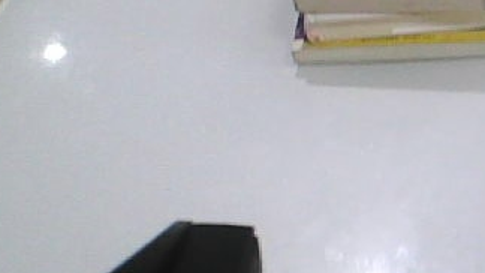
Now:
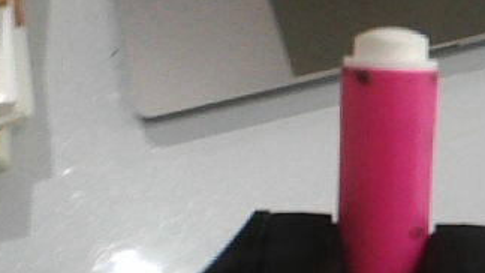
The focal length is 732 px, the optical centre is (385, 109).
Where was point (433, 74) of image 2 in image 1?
moved
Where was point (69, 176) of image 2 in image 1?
out of view
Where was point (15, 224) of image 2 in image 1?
out of view
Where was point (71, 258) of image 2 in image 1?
out of view
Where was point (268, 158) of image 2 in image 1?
out of view
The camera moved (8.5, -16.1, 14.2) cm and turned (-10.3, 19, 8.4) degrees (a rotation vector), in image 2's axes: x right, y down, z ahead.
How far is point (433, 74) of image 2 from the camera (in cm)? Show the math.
In image 1: it moved, so can't triangulate
Estimated depth ≈ 10.6 cm
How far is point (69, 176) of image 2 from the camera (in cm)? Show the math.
In image 1: out of view, so can't triangulate
Estimated depth ≈ 36.7 cm
